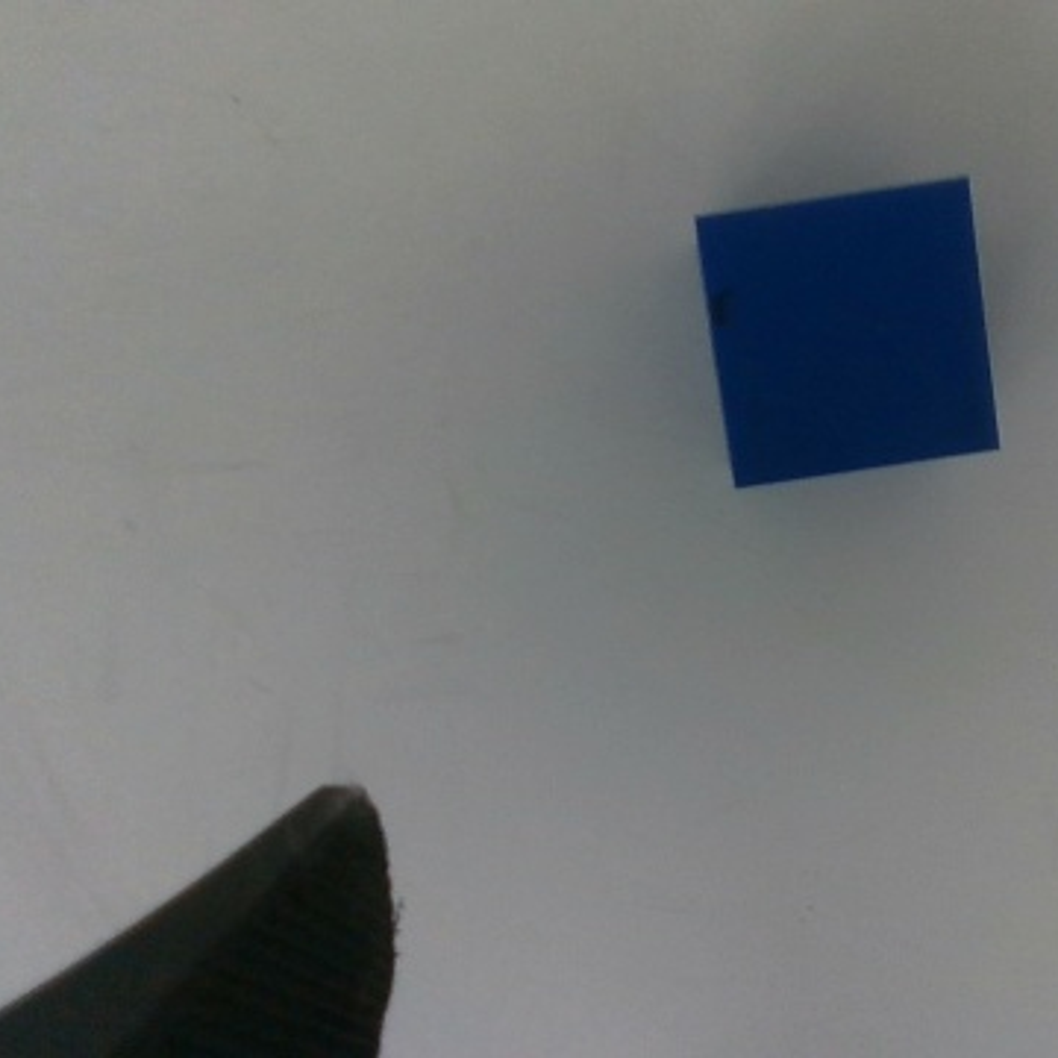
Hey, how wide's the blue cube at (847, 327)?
Around 1.9 inches, I'd say.

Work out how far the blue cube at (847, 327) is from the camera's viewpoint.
I'd estimate 9.2 inches.

